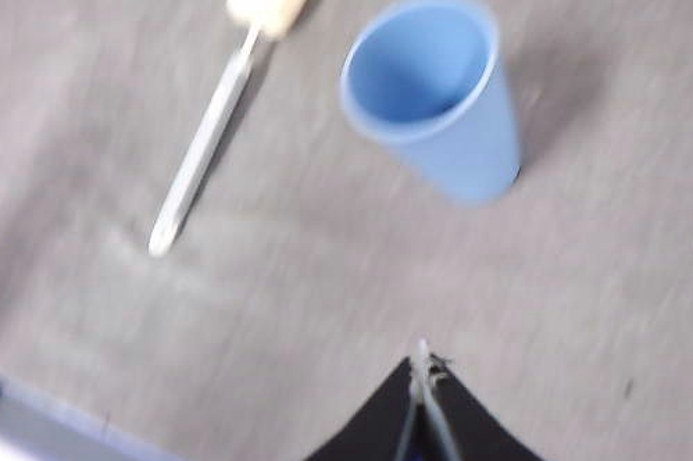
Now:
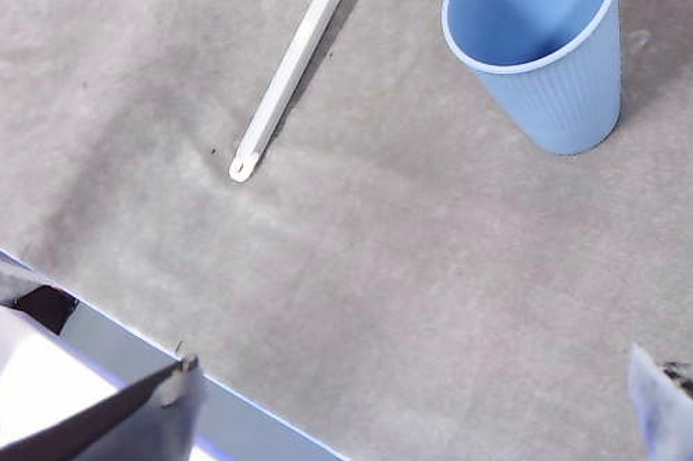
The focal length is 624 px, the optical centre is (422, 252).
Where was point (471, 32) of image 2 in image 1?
[373, 100]
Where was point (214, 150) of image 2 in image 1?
[132, 223]
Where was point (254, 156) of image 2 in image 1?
[174, 226]
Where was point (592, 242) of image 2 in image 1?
[506, 284]
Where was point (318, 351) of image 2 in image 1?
[251, 416]
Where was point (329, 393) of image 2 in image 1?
[265, 457]
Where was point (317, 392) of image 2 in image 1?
[252, 457]
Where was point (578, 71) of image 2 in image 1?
[474, 130]
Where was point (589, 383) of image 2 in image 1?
[515, 420]
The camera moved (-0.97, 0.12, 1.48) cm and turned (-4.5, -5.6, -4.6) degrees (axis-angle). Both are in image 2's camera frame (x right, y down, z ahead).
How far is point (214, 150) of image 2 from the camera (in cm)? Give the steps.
In image 1: (132, 223)
Lens distortion: small
Corrected for the turn = (132, 223) rotated by (4.5, 5.6, 4.6) degrees = (206, 156)
Shift in x = 206 - 214 = -8 px, too small to triangulate
Depth ≈ 50.0 cm
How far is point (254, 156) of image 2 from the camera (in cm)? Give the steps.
In image 1: (174, 226)
Lens distortion: small
Corrected for the turn = (174, 226) rotated by (4.5, 5.6, 4.6) degrees = (245, 161)
Shift in x = 245 - 254 = -9 px, too small to triangulate
Depth ≈ 47.7 cm
